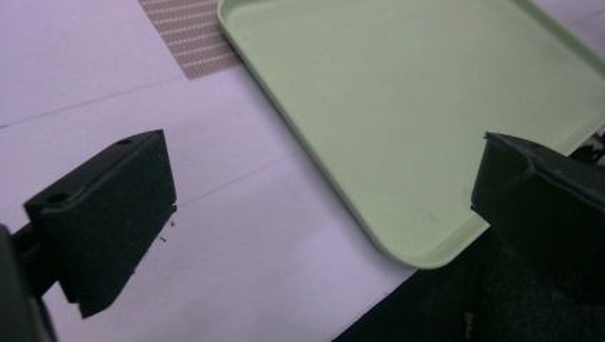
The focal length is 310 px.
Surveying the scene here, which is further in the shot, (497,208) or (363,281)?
(363,281)

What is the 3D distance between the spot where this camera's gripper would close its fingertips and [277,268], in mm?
93

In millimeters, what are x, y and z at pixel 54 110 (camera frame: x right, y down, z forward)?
(-153, -38, 190)

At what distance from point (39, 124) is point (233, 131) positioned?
0.373ft

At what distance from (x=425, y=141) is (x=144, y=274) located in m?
0.212

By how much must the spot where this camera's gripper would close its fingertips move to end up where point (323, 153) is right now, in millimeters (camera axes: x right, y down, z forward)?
(10, -8, 109)

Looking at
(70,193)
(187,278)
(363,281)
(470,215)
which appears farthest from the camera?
(470,215)

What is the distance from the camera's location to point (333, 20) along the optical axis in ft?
0.949

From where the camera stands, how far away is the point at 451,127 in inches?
10.14

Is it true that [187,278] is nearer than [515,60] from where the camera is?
Yes

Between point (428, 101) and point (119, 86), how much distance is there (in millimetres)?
240

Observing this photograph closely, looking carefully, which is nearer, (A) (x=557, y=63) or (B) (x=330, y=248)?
(B) (x=330, y=248)

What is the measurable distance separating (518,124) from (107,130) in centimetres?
32.9

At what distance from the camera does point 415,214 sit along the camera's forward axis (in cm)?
21.0

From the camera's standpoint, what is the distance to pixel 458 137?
0.254 meters

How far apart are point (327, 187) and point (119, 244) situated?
15.3 cm

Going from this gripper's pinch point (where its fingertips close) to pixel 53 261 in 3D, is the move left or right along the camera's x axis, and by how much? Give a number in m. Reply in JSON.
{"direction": "left", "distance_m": 0.052}

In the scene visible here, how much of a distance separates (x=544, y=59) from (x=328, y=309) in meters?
0.365

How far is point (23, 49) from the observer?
0.205 meters

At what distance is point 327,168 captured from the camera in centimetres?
20.4

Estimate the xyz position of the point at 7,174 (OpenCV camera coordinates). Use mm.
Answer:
(-159, 2, 166)

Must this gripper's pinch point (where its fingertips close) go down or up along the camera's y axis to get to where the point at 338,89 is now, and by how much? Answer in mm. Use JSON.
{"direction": "up", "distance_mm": 62}

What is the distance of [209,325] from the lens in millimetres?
155

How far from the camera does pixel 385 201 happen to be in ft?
0.688

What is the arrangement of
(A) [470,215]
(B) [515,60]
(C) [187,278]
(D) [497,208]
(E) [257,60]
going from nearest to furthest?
(D) [497,208] → (C) [187,278] → (A) [470,215] → (E) [257,60] → (B) [515,60]

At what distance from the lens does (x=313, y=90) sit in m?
0.243

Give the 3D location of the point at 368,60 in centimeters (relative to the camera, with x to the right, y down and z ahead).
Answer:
(5.9, -9.8, 27.4)
